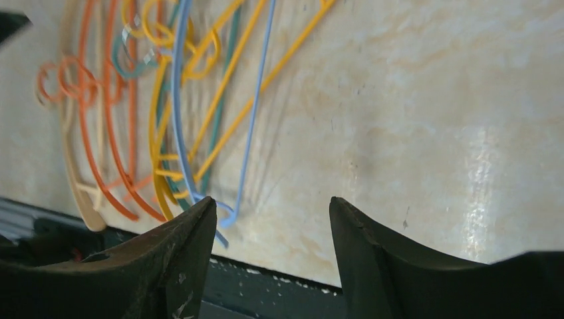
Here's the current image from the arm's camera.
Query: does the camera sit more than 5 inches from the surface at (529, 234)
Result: yes
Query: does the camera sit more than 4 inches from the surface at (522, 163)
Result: yes
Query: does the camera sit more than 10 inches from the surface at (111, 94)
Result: yes
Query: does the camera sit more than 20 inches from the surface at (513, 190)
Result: no
